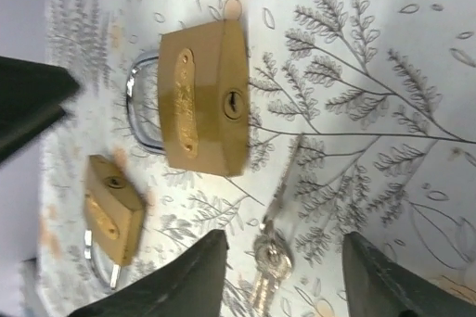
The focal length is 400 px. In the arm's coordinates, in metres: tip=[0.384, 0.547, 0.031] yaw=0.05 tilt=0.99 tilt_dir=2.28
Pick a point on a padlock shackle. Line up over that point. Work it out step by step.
Padlock shackle: pixel (150, 144)
Going straight down, the gripper lands at: (319, 230)
Offset right in the image: about -0.126 m
Offset up in the image: about 0.033 m
Image right, in the arm's axes = (cos(yaw), sin(yaw)) = (cos(0.05), sin(0.05)) = (0.999, 0.050)
Image up, in the arm's axes = (-sin(yaw), cos(yaw)) = (-0.050, 0.999)
Move = offset right * image right + offset up * image up = -0.126 * (0.999, 0.050) + 0.033 * (-0.050, 0.999) = (-0.128, 0.027) m
New position = tip + move = (0.384, 0.547) + (-0.128, 0.027) = (0.256, 0.574) m
Distance to move = sqrt((-0.128)^2 + 0.027^2) = 0.131 m
Lined up before the move (within 0.02 m)? 0.131 >= 0.02, so no
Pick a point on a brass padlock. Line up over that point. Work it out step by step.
Brass padlock: pixel (202, 57)
Going straight down, the gripper lands at: (319, 230)
Offset right in the image: about -0.050 m
Offset up in the image: about 0.073 m
Image right, in the arm's axes = (cos(yaw), sin(yaw)) = (cos(0.05), sin(0.05)) = (0.999, 0.050)
Image up, in the arm's axes = (-sin(yaw), cos(yaw)) = (-0.050, 0.999)
Move = offset right * image right + offset up * image up = -0.050 * (0.999, 0.050) + 0.073 * (-0.050, 0.999) = (-0.054, 0.070) m
New position = tip + move = (0.384, 0.547) + (-0.054, 0.070) = (0.330, 0.617) m
Distance to move = sqrt((-0.054)^2 + 0.070^2) = 0.088 m
Lined up before the move (within 0.02 m)? 0.088 >= 0.02, so no
